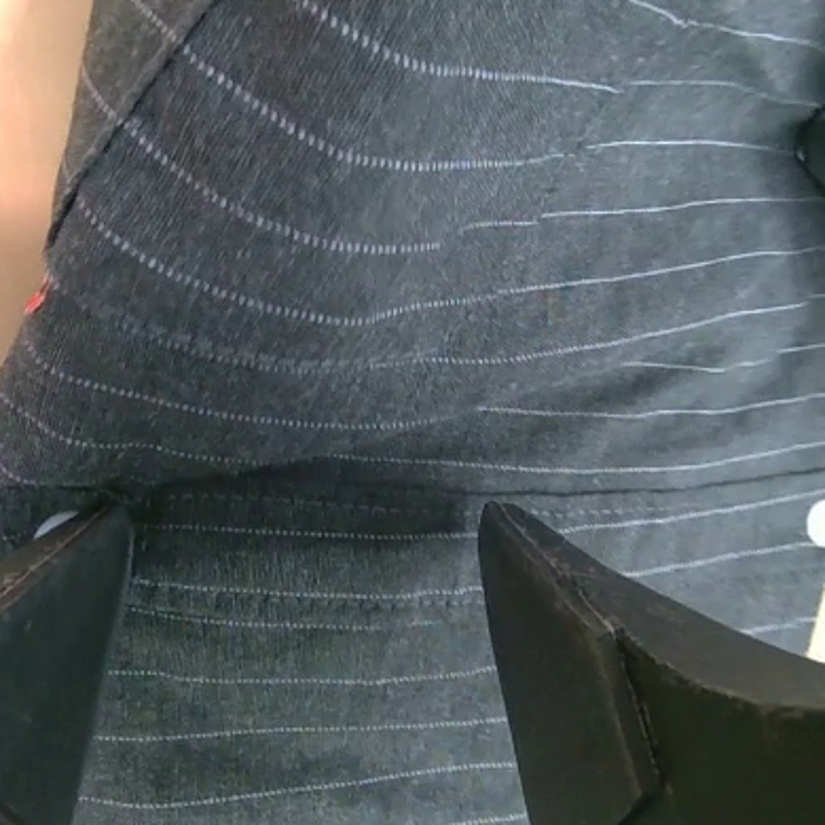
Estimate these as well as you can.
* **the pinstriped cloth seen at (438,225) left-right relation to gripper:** right
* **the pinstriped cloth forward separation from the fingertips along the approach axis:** 0.021 metres
